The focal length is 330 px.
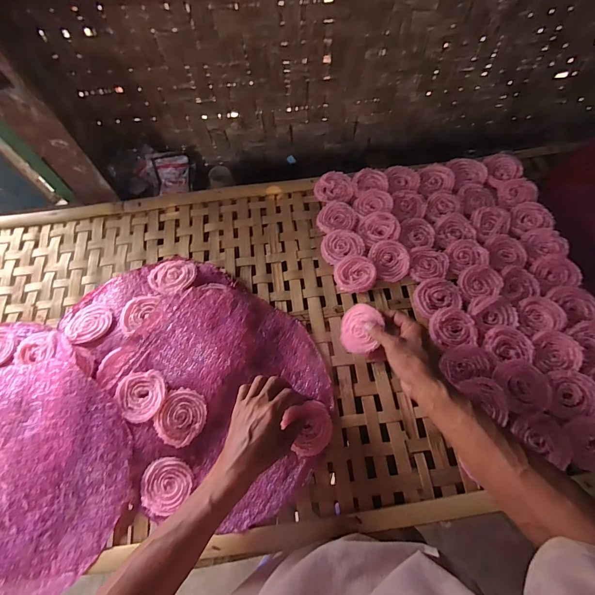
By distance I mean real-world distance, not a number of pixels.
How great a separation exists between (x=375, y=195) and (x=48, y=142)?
628 millimetres

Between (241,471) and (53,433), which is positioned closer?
(241,471)

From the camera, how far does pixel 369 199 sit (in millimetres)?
639

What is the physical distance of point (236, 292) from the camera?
0.57 metres

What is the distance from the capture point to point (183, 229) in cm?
64.2

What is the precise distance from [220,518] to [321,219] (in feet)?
1.62

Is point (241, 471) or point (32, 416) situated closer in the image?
point (241, 471)

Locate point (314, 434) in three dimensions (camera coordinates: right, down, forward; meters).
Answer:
(0.024, 0.199, 0.479)

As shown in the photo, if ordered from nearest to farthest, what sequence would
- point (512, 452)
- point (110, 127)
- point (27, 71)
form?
point (512, 452)
point (27, 71)
point (110, 127)

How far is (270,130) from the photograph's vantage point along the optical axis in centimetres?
75.2

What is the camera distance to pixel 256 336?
0.54 metres

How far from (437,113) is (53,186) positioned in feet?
2.88

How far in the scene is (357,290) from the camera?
573mm

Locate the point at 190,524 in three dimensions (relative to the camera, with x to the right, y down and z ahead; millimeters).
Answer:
(-120, 254, 368)

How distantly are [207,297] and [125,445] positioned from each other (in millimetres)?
245

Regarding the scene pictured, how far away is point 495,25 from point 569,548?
2.521ft

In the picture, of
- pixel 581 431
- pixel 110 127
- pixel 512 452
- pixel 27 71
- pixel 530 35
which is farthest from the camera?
pixel 110 127

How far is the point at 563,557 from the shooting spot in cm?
28.6

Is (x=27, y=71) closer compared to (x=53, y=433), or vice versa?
(x=53, y=433)

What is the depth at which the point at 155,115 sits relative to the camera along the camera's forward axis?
0.70 metres

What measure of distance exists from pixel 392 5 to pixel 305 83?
19.1cm

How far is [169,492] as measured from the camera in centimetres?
45.7

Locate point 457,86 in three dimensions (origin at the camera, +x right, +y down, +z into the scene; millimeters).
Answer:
(336, -444, 693)
